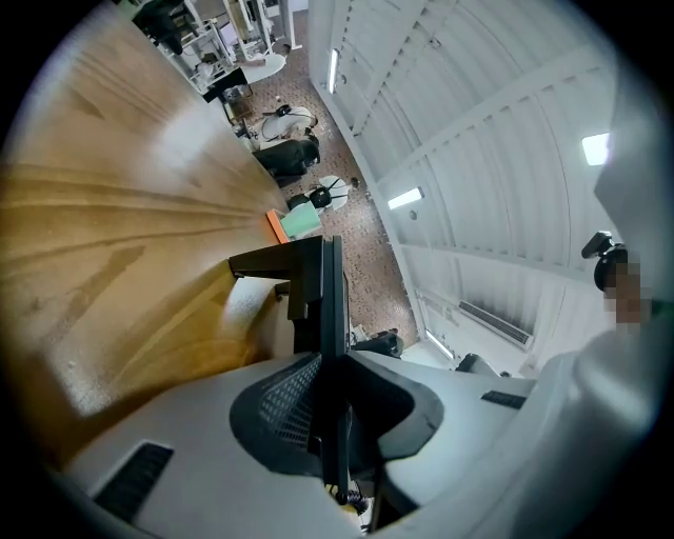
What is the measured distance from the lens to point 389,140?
8.352 feet

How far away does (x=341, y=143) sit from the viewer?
3405 millimetres

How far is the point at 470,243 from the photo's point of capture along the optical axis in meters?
2.310

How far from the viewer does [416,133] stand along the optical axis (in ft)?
6.161

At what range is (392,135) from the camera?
2.370m

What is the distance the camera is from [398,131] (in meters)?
2.172
